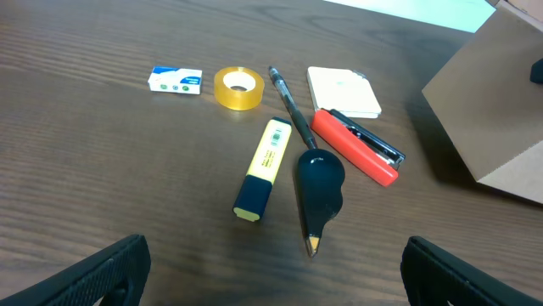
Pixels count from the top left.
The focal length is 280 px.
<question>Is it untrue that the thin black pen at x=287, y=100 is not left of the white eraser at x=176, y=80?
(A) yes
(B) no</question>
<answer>B</answer>
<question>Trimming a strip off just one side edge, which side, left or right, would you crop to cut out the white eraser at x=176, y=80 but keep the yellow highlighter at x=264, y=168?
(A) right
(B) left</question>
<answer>B</answer>
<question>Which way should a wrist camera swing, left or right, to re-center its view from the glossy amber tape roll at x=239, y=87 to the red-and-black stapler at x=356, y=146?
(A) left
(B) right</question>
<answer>B</answer>
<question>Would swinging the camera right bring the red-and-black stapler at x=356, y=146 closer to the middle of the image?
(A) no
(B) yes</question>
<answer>B</answer>
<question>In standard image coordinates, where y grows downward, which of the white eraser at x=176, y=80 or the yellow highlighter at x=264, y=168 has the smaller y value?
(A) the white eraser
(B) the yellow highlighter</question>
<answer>A</answer>
